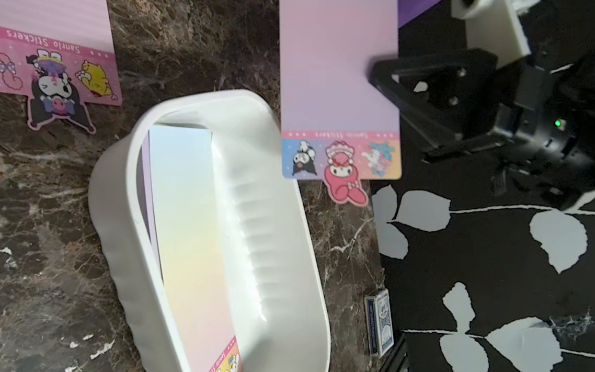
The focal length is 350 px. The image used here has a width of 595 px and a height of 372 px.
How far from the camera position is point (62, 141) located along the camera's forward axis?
7.67 inches

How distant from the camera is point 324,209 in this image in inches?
19.75

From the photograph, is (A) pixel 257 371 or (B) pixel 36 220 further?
(A) pixel 257 371

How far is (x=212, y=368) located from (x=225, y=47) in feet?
0.905

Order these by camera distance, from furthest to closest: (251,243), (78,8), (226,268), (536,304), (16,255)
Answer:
1. (536,304)
2. (251,243)
3. (226,268)
4. (78,8)
5. (16,255)

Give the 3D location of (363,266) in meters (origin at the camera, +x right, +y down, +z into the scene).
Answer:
(0.102, 0.125, 0.596)

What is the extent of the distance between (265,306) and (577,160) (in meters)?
0.261

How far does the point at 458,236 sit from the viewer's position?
690 mm

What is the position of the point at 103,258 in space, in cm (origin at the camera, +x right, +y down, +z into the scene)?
(-12.6, 4.3, 20.6)

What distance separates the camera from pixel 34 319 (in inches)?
6.48

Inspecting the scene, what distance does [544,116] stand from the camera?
0.926 feet

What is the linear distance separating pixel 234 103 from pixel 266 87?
161 mm

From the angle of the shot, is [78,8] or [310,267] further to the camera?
[310,267]

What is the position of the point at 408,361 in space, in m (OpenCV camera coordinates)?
(0.220, 0.340, 0.742)

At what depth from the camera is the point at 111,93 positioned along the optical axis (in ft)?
0.754

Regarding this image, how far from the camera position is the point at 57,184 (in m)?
0.188

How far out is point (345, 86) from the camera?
27.2 cm

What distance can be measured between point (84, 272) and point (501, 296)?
683mm

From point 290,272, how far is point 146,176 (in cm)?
16.3

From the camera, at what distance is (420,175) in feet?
2.330

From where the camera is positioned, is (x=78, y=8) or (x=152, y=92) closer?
(x=78, y=8)

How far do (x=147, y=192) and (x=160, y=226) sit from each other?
0.040 metres

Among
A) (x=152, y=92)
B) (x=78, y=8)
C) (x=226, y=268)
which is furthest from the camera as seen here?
(x=226, y=268)
